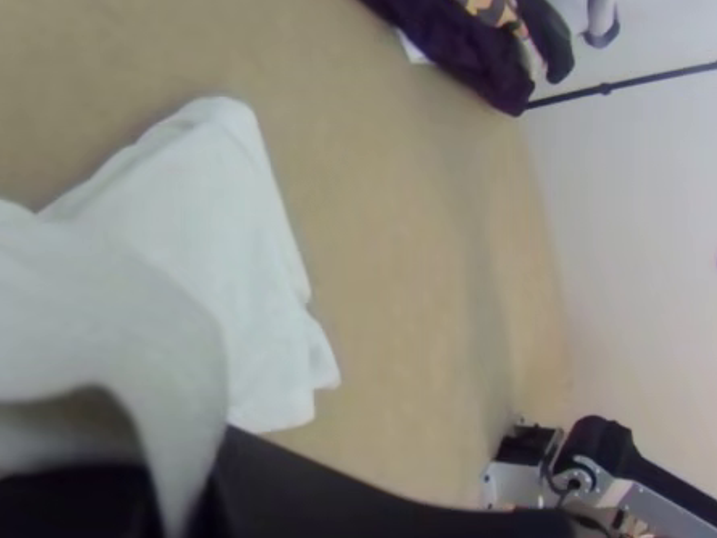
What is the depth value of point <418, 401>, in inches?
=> 17.5 inches
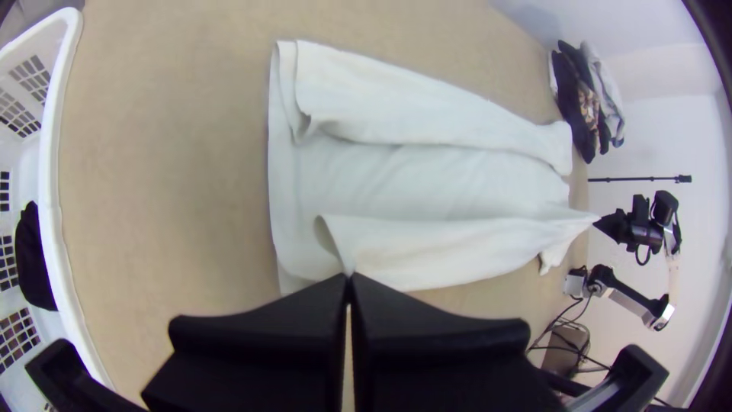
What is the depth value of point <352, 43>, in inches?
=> 9.2 inches
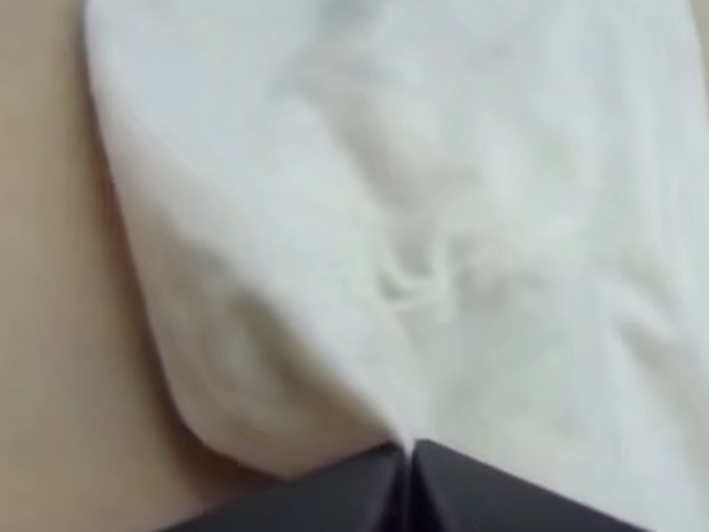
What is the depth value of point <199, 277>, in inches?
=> 5.3 inches
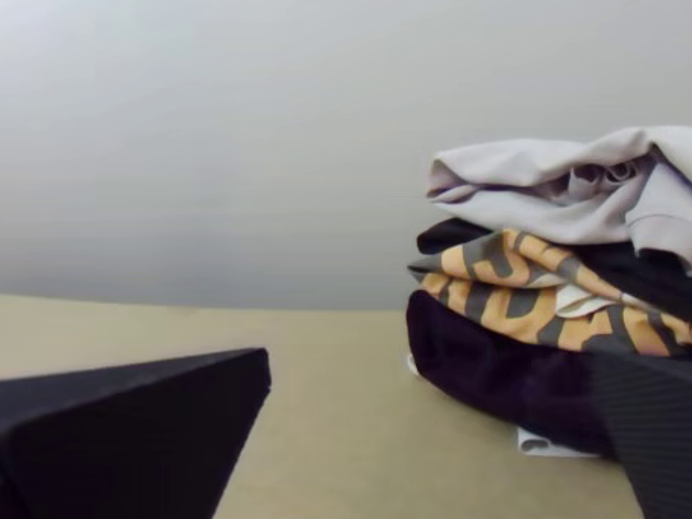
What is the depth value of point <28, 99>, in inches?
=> 31.0 inches
